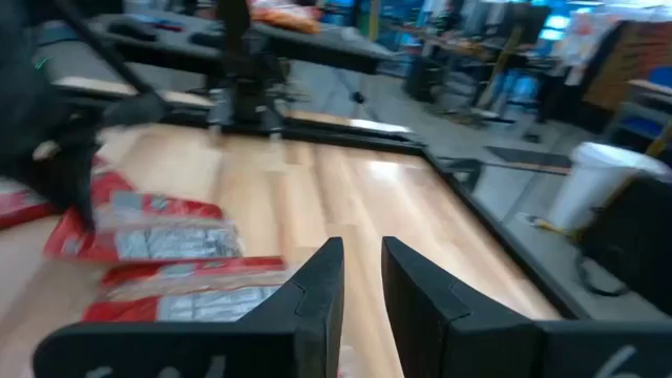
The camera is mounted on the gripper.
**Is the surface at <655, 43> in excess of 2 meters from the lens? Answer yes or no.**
Yes.

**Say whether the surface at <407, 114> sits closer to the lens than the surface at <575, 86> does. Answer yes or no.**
Yes.

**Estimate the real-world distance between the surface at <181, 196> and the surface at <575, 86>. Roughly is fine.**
5.9 meters.

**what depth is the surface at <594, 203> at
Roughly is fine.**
2.2 meters.

